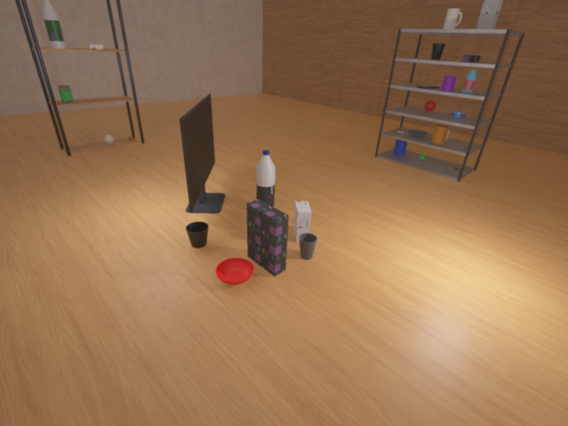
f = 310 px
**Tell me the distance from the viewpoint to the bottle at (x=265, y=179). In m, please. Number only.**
1.41

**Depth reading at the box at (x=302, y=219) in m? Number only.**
1.26

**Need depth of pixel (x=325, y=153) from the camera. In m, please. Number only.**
2.43

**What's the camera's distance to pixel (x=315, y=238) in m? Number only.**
1.21

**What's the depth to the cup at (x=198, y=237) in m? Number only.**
1.22

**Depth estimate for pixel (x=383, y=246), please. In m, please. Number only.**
1.32

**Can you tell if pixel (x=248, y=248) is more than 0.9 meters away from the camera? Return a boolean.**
true

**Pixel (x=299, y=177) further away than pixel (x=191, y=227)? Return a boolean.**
true

